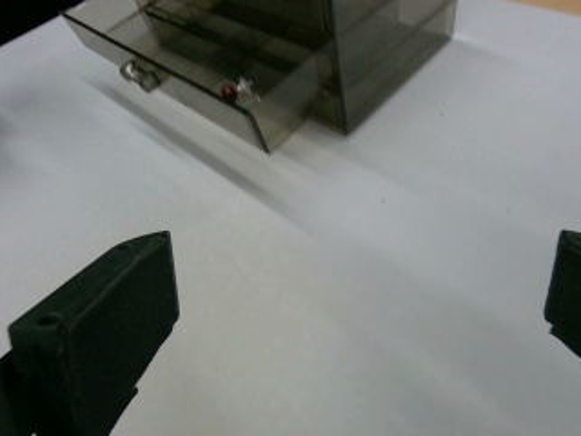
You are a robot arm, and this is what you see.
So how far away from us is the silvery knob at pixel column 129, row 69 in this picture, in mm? 268 millimeters from the camera.
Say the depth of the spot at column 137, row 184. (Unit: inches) Somewhere near 11.1 inches.
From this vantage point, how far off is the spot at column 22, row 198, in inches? Around 11.7 inches.
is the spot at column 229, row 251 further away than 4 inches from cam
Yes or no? Yes
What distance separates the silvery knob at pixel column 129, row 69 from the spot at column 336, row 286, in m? 0.196 meters or so.
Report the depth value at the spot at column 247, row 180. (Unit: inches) Approximately 10.2 inches.
